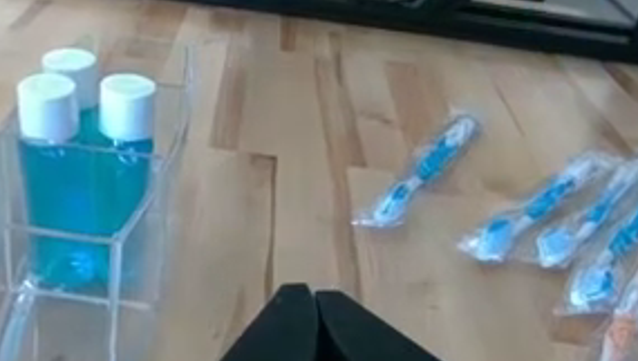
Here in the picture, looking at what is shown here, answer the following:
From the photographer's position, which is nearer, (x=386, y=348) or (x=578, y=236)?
(x=386, y=348)

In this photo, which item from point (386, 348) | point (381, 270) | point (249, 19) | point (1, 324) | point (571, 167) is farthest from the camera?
point (249, 19)

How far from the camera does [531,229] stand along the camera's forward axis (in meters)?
0.40

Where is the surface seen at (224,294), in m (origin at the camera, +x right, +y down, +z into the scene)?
(-0.040, 0.048, 0.301)

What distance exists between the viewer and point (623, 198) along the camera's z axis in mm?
451

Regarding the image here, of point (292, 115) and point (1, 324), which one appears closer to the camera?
point (1, 324)

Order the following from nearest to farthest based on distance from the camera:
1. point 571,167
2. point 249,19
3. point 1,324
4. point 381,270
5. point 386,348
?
point 386,348 < point 1,324 < point 381,270 < point 571,167 < point 249,19

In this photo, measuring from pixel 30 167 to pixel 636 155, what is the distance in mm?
413

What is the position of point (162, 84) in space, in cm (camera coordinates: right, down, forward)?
(-10.5, -6.4, 47.6)

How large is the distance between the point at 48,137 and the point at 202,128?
0.569 feet

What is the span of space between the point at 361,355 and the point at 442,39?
611 millimetres

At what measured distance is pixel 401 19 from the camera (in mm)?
659

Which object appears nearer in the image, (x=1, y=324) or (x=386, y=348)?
(x=386, y=348)

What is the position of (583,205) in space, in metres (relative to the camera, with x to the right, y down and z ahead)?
(0.153, 0.015, 0.440)

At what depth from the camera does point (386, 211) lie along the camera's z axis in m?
0.38

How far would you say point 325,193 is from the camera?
390 millimetres

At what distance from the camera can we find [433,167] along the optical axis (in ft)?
1.43

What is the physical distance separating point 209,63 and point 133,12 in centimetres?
11.0

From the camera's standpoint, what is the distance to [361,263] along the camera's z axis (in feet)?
1.11

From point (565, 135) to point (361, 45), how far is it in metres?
0.18

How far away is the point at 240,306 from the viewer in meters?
0.30

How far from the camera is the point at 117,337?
248mm

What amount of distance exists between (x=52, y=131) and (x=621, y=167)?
36.7 centimetres
